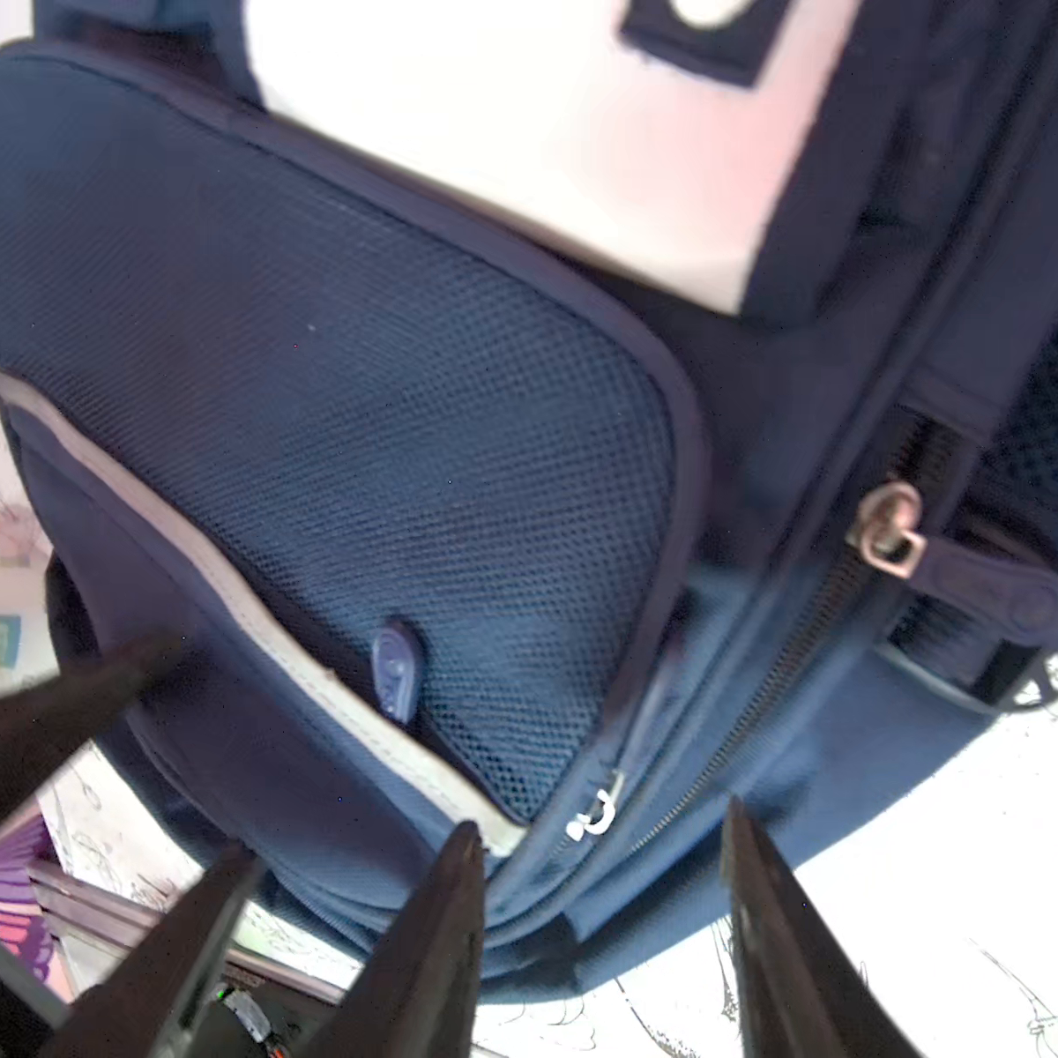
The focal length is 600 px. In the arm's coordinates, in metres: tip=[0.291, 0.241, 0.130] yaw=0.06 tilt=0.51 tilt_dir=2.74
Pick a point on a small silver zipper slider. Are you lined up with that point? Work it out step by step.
Small silver zipper slider: at (594, 815)
Where the gripper would land: (643, 775)
Error right in the picture ≈ -0.010 m
Error up in the picture ≈ -0.011 m
Picture right, in the arm's axes = (cos(yaw), sin(yaw)) = (cos(0.06), sin(0.06)) = (0.998, 0.060)
Picture up, in the arm's axes = (-sin(yaw), cos(yaw)) = (-0.060, 0.998)
Move = error right * picture right + error up * picture up = -0.010 * (0.998, 0.060) + (-0.011) * (-0.060, 0.998) = (-0.009, -0.012) m
New position = tip + move = (0.291, 0.241) + (-0.009, -0.012) = (0.282, 0.229) m
Length of the move = sqrt((-0.009)^2 + (-0.012)^2) = 0.015 m
Lined up (within 0.02 m)? 0.015 < 0.02, so yes
